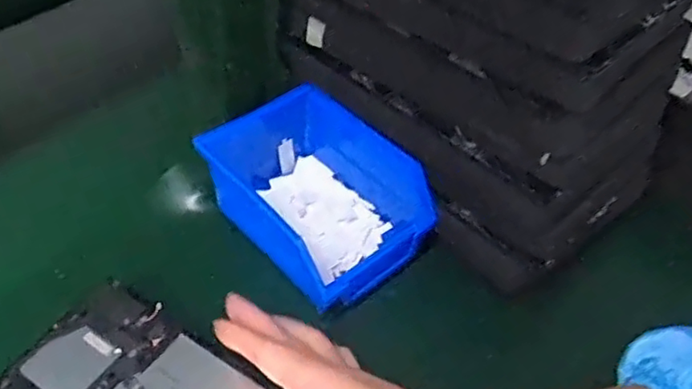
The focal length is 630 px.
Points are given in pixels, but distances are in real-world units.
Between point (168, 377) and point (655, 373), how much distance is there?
10.63 inches

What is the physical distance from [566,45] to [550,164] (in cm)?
7.2

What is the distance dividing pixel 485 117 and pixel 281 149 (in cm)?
18.1

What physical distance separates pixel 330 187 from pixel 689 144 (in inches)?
10.55

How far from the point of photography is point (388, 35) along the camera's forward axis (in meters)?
0.396

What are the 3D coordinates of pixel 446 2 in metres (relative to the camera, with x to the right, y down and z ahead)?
(0.055, -0.105, 0.348)

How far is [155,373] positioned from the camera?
1.179 feet

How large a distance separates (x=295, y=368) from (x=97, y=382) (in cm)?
12.0

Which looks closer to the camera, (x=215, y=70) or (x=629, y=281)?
(x=215, y=70)

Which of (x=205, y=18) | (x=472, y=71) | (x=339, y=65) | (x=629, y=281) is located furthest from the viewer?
(x=629, y=281)

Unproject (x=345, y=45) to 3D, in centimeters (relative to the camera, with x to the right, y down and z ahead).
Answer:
(0.0, -10.1, 43.2)

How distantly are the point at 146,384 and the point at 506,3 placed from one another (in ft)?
0.927

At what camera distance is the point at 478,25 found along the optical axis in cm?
34.2

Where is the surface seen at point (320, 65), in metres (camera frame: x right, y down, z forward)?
(-0.018, -0.093, 0.459)

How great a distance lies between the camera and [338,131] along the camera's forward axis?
475mm

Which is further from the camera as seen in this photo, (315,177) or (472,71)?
(315,177)

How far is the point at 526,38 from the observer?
324 millimetres

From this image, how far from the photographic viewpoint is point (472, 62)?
356mm

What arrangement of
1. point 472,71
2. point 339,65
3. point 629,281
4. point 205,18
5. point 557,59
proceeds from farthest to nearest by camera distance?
point 629,281 > point 339,65 > point 205,18 > point 472,71 > point 557,59

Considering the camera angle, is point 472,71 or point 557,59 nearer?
point 557,59

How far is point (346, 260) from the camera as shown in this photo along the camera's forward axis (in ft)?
1.467

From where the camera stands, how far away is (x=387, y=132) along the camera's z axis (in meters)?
0.438

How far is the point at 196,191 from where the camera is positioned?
48.7 centimetres
